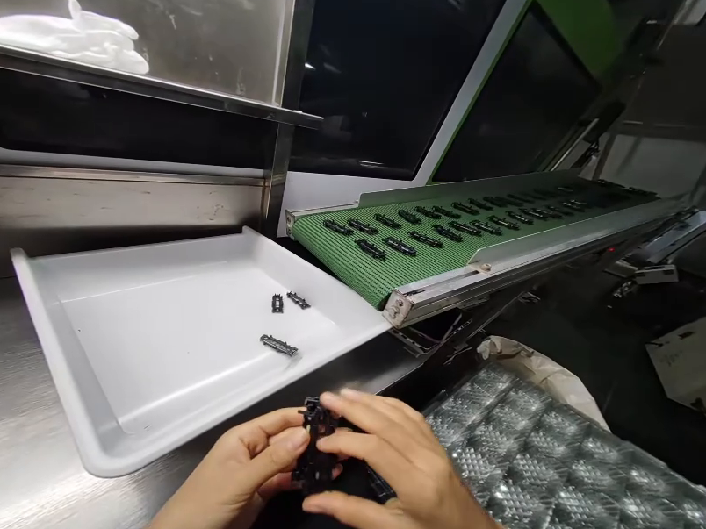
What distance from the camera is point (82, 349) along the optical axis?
1.149 ft

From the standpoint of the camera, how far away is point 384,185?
0.98m

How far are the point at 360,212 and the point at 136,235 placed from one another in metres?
0.48

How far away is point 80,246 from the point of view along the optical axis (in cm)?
49.5

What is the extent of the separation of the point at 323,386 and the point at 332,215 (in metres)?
0.47

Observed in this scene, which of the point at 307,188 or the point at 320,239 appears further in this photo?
the point at 307,188

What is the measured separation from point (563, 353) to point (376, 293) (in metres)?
2.29

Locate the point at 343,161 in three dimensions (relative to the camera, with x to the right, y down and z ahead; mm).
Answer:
(-39, -519, 1111)

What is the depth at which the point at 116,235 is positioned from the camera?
53.0 cm

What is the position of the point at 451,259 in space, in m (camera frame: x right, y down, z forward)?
(0.162, -0.010, 0.481)

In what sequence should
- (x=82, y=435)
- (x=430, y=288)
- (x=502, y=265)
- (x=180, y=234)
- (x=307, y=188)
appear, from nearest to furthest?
(x=82, y=435) → (x=430, y=288) → (x=502, y=265) → (x=180, y=234) → (x=307, y=188)

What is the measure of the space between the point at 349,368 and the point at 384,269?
1.018ft

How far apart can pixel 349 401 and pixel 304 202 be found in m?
0.67

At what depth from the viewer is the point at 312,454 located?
0.18 meters

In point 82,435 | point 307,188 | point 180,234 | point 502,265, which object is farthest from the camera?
point 307,188

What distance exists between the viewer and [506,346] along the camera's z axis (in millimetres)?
1034

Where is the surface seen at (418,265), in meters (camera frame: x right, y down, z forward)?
(0.103, 0.004, 0.451)

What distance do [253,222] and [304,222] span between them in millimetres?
211

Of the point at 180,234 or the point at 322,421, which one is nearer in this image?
the point at 322,421

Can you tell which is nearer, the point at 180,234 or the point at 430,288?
the point at 430,288

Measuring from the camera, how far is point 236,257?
0.60 metres

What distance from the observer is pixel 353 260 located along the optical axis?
45.9 centimetres

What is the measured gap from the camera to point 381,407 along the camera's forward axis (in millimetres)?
199
